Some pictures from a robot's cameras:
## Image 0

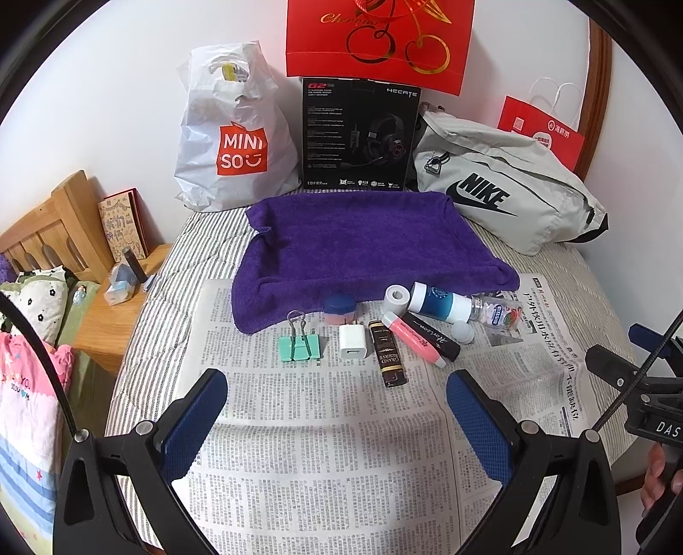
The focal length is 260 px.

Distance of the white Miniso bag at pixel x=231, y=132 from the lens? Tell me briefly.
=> Approximately 33.3 centimeters.
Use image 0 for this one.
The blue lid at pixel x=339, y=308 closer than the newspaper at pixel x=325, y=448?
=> no
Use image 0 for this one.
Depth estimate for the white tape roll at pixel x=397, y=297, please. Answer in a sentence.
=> The white tape roll at pixel x=397, y=297 sits about 30.2 centimeters away.
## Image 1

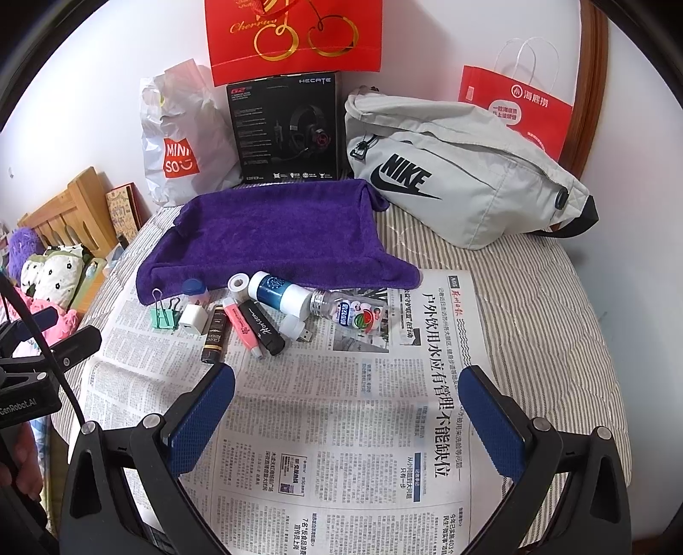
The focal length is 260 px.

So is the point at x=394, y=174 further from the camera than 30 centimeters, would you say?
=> yes
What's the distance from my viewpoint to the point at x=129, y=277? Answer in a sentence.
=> It's roughly 35.4 centimeters from the lens.
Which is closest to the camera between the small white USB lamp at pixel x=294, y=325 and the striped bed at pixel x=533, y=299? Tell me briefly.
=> Closer: the small white USB lamp
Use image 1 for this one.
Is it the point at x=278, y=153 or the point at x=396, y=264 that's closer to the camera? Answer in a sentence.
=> The point at x=396, y=264 is closer to the camera.
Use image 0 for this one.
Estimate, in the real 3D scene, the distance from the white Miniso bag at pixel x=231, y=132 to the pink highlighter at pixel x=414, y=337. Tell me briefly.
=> About 40.0 centimeters, straight-line.
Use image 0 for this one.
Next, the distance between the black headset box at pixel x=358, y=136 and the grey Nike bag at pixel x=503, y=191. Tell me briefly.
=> About 28.2 centimeters, straight-line.
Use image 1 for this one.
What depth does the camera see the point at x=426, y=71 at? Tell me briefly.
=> About 37.4 centimeters.
